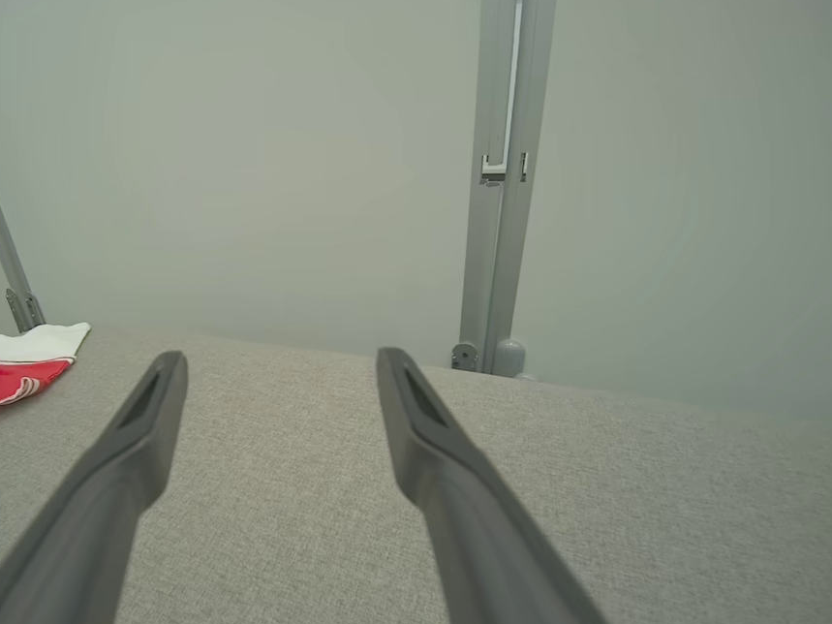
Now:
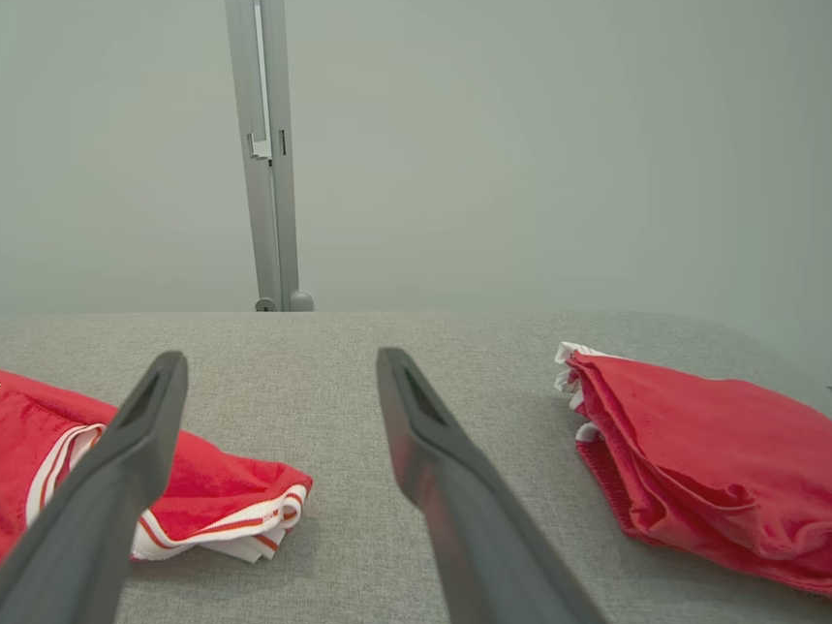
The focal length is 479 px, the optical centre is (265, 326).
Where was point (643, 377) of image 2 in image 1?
out of view
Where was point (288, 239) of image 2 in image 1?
[509, 279]
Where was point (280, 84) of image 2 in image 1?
[532, 99]
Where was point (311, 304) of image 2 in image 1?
[522, 357]
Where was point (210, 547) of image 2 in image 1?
out of view
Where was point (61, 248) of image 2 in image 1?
[250, 264]
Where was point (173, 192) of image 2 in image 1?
[379, 216]
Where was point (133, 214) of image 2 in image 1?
[330, 236]
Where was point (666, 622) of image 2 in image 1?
out of view
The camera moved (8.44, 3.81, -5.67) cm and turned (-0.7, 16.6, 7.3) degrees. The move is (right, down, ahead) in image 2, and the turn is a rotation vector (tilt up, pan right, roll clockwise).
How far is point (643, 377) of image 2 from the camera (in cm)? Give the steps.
Same point in image 1: out of view, so can't triangulate
Depth ≈ 27.6 cm
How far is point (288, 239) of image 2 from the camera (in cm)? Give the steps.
Same point in image 1: (509, 279)
Lens distortion: small
Without the rotation = (509, 279) rotated by (0.7, -16.6, -7.3) degrees = (346, 258)
Disparity in x = 346 - 288 = 58 px
Pixels from centre = 346 - 265 = 81 px
Depth = (focal length × move right - pixels from centre × move ahead) / disparity = (479 × 8.44 - 81 × (-5.67)) / 58 = (4042.76 - (-459.27)) / 58 = 4502.03 / 58 = 77.6 cm
